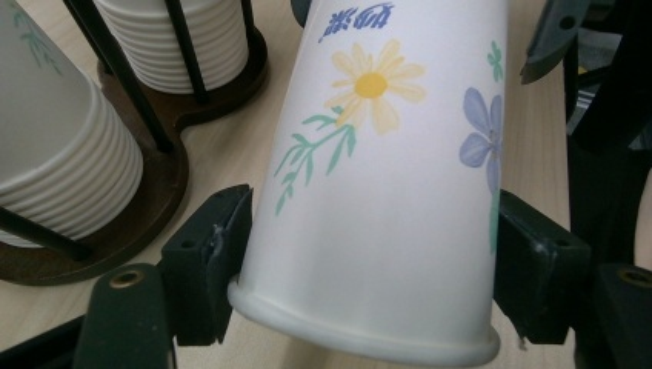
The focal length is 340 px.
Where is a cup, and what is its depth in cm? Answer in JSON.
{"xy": [385, 191], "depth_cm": 5.1}
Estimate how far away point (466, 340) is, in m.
0.05
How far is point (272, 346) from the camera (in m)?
0.15
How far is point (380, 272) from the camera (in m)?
0.05
